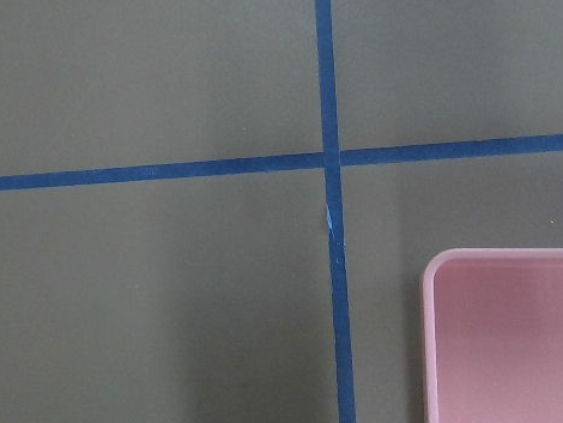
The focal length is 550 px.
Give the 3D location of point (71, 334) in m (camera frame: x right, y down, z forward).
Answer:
(-0.141, 0.083, 0.373)

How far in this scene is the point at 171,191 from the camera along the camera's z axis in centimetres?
36.8

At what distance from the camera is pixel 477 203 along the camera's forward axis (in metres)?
0.341

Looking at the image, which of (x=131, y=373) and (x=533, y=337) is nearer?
(x=533, y=337)

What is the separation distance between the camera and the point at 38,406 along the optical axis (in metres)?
0.373

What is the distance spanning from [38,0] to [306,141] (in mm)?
221

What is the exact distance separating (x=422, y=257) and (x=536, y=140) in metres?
0.098

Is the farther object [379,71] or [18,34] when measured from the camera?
[18,34]

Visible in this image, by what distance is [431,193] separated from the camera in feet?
1.131

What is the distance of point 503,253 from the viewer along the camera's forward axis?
0.240 m

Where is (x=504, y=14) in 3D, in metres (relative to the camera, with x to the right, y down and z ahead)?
(0.139, -0.122, 0.343)

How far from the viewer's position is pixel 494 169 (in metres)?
0.340

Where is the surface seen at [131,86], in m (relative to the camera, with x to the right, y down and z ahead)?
(-0.104, -0.086, 0.375)

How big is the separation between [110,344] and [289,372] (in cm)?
12.0

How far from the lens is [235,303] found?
0.359 meters

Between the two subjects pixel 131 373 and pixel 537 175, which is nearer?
pixel 537 175

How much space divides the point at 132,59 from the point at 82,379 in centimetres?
21.9

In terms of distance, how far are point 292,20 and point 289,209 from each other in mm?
125

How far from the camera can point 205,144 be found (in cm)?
36.6

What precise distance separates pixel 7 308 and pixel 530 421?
1.114 feet

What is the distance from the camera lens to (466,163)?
13.49 inches
